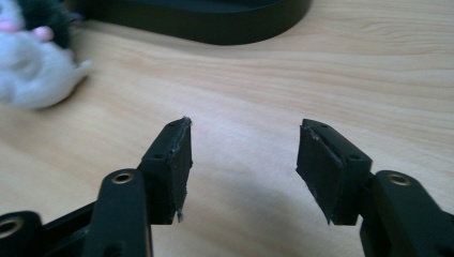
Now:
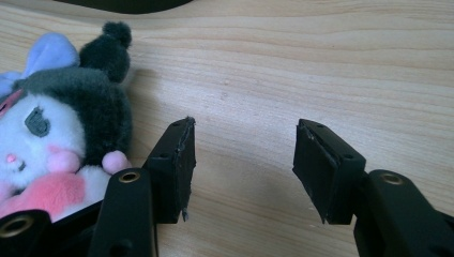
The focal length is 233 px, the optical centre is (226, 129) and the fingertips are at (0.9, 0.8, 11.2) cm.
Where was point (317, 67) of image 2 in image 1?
[399, 100]
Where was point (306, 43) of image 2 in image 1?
[386, 78]
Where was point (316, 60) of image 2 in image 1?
[398, 93]
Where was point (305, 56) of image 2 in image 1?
[386, 89]
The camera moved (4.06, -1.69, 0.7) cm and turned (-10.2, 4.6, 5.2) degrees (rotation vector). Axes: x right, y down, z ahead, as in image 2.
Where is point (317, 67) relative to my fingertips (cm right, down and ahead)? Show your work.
Match in image 1: (399, 100)
Lens distortion: small
Without the rotation = (399, 100) rotated by (10.2, -4.6, -5.2) degrees = (373, 44)
Shift in x = 373 - 317 = 56 px
Pixels from centre = 373 - 226 = 147 px
Depth = (focal length · move right - pixels from centre · move ahead) / shift = (233 · 4.06 - 147 · 0.7) / 56 = (945.98 - 102.9) / 56 = 843.08 / 56 = 15.1 cm
Right of the camera = (x - centre x) · depth / focal length = (317 - 226) · 15.1 / 233 = 5.9 cm
Down from the camera = (y - centre y) · depth / focal length = (67 - 129) · 15.1 / 233 = -4.0 cm
Offset = (right, down, depth) - fingertips = (5.9, -4.0, 15.1) - (0.9, 0.8, 11.2) = (5.0, -4.8, 3.9) cm
Would the fingertips close on that exact spot? no
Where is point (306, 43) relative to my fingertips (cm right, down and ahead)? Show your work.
Match in image 1: (386, 78)
Lens distortion: small
Without the rotation = (386, 78) rotated by (10.2, -4.6, -5.2) degrees = (361, 22)
Shift in x = 361 - 306 = 55 px
Pixels from centre = 361 - 226 = 135 px
Depth = (focal length · move right - pixels from centre · move ahead) / shift = (233 · 4.06 - 135 · 0.7) / 55 = (945.98 - 94.5) / 55 = 851.48 / 55 = 15.5 cm
Right of the camera = (x - centre x) · depth / focal length = (306 - 226) · 15.5 / 233 = 5.3 cm
Down from the camera = (y - centre y) · depth / focal length = (43 - 129) · 15.5 / 233 = -5.7 cm
Offset = (right, down, depth) - fingertips = (5.3, -5.7, 15.5) - (0.9, 0.8, 11.2) = (4.4, -6.5, 4.3) cm
Would the fingertips close on that exact spot? no
